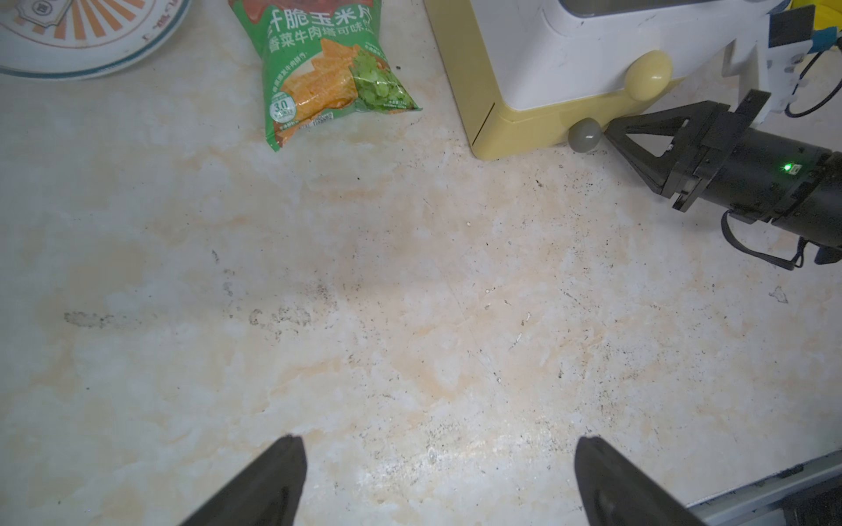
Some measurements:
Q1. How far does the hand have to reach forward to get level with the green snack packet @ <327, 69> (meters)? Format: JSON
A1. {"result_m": 0.202}

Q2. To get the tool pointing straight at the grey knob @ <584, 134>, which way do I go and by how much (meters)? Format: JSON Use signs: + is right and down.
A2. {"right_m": 0.142, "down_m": -0.077}

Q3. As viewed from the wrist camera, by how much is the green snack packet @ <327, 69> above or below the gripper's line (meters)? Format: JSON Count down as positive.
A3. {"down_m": -0.120}

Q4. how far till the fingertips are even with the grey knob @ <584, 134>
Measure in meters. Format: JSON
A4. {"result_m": 0.235}

